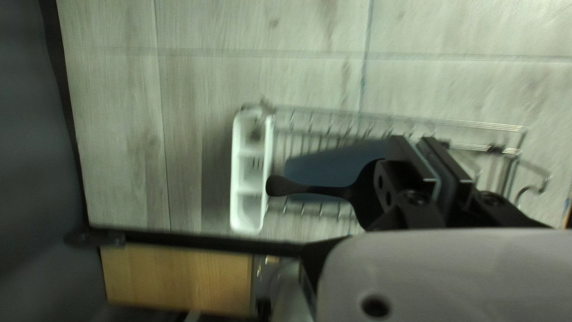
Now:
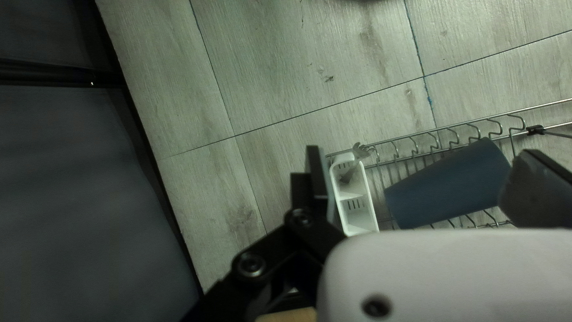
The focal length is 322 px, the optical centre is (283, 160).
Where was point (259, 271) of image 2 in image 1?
on the gripper
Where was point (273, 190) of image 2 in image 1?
[184, 123]
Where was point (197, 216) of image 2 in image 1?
[97, 125]
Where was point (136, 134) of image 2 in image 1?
[47, 11]
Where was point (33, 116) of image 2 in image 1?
out of view
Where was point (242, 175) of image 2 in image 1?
[155, 97]
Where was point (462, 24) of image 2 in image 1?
[419, 14]
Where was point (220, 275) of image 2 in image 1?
[108, 193]
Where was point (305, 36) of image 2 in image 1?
out of view
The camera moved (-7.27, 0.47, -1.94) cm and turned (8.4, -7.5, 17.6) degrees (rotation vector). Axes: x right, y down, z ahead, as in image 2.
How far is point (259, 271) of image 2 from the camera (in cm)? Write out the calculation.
Same point in image 1: it moves with the camera, so can't triangulate
Depth ≈ 9.3 cm
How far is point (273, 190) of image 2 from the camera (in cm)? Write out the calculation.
Same point in image 1: (184, 123)
Lens distortion: small
Without the rotation = (184, 123) rotated by (-8.4, 7.5, -17.6) degrees = (229, 194)
Shift in x = 229 − 273 = -44 px
Pixels from centre = 229 − 283 = -54 px
Depth = (focal length × move right − pixels from centre × move ahead) ÷ shift = (322 × (-7.27) − (-54) × (-1.94)) ÷ (-44) = (-2340.94 − 104.76) ÷ (-44) = -2445.7 ÷ (-44) = 55.6 cm
